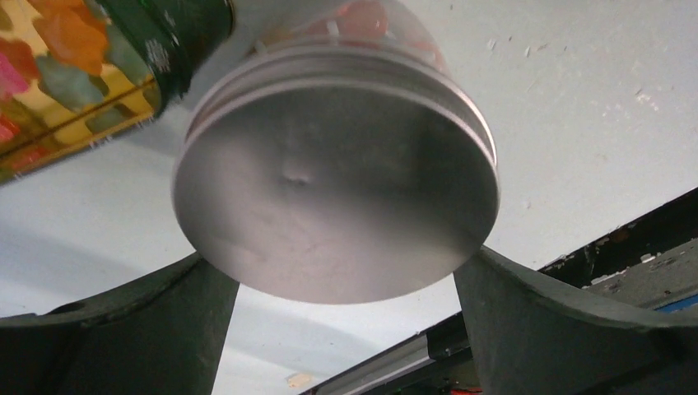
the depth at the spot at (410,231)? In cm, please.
Approx. 9.1 centimeters.
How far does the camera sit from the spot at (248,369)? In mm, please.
Approx. 342 millimeters.
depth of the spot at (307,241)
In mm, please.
Approx. 94 millimeters.
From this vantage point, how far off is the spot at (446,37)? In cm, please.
Approx. 12.2 centimeters.
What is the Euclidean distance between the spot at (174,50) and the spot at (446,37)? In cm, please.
Approx. 8.7 centimeters.
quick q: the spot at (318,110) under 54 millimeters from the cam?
Nope.
